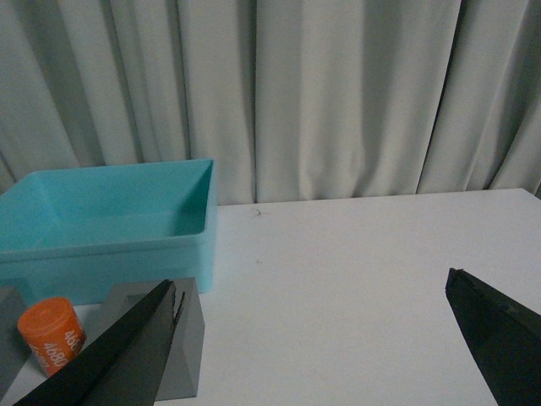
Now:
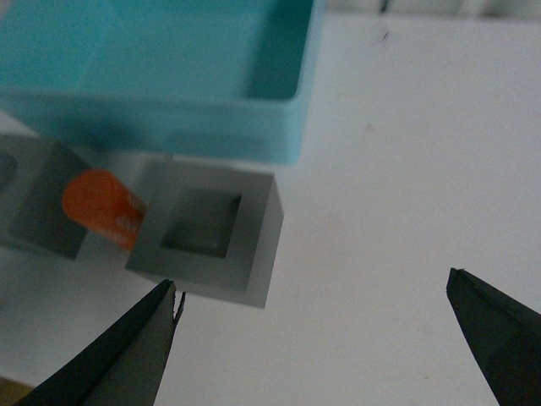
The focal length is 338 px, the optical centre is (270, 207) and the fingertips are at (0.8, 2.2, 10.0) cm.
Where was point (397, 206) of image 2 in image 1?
[287, 304]
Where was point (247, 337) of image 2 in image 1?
out of view
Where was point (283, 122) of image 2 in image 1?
[197, 249]
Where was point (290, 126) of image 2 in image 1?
[203, 253]
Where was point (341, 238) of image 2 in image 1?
[251, 331]
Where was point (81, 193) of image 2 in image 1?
[41, 312]
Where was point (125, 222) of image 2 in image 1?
[71, 338]
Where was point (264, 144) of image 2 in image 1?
[184, 272]
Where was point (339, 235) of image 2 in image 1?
[249, 329]
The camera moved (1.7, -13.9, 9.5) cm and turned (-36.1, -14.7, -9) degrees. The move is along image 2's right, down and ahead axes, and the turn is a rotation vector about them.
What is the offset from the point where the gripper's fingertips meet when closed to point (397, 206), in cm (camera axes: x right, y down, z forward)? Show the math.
In image 1: (287, 304)
Lens distortion: small
Without the rotation = (287, 304) rotated by (36.1, 14.7, 9) degrees = (382, 92)
Shift in y = 92 - 206 = -114 px
Pixels from centre = 92 - 207 = -115 px
Depth = (focal length * move down - pixels from centre * move ahead) / shift = (338 * (-13.9) - (-115) * 9.5) / (-114) = (-4698.2 - (-1092.5)) / (-114) = -3605.7 / (-114) = 31.6 cm
Right of the camera = (x - centre x) * depth / focal length = (397 - 270) * 31.6 / 338 = 11.9 cm
Down from the camera = (y - centre y) * depth / focal length = (206 - 207) * 31.6 / 338 = -0.1 cm
Offset = (right, down, depth) - fingertips = (11.9, -0.1, 31.6) - (0.8, 2.2, 10.0) = (11.1, -2.3, 21.6) cm
Between the fingers? no
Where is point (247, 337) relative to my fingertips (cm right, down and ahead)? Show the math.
In image 1: out of view, so can't triangulate
Estimated depth ~ 28.5 cm
Right of the camera ~ -2.0 cm
Down from the camera ~ 11.1 cm
Offset = (right, down, depth) - fingertips = (-2.0, 11.1, 28.5) - (0.8, 2.2, 10.0) = (-2.8, 8.9, 18.5) cm
Between the fingers? no
